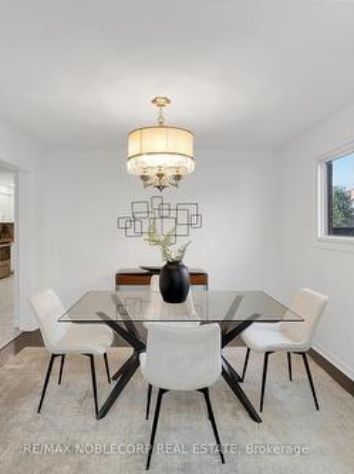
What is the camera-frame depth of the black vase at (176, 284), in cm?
293.8
